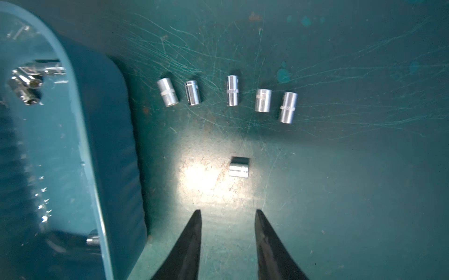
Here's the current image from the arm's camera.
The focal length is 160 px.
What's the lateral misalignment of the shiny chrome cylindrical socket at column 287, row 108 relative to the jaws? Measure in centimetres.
5.6 cm right

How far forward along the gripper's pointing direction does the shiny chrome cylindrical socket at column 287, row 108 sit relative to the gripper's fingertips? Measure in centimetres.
7.3 cm

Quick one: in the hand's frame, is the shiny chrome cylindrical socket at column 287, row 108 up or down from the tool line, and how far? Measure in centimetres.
4.6 cm up

